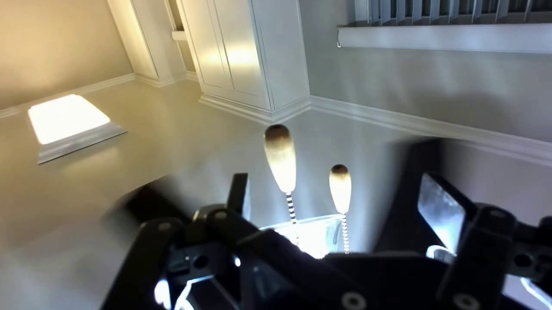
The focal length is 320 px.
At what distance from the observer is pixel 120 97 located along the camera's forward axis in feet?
10.284

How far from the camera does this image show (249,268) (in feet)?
0.307

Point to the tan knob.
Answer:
[281,159]

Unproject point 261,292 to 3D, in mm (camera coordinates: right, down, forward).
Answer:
(-5, 44, 102)

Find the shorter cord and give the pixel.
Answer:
(345,233)

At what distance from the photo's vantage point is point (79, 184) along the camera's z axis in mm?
1672

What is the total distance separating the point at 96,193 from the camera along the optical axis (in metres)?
1.559

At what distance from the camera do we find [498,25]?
3.815 feet

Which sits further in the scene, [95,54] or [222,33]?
[95,54]

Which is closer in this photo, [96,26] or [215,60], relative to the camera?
[215,60]

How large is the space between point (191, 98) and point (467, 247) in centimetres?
278.0

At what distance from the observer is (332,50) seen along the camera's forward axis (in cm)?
181.5

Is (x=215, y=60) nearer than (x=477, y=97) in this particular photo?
No

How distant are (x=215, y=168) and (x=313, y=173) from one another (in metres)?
0.484

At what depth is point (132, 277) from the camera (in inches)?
3.37

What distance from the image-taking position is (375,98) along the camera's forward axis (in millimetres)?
1729

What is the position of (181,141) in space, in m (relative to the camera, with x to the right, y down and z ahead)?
(-0.587, -0.088, 1.930)

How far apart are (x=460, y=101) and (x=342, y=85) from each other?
656 millimetres

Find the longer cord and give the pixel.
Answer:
(291, 209)
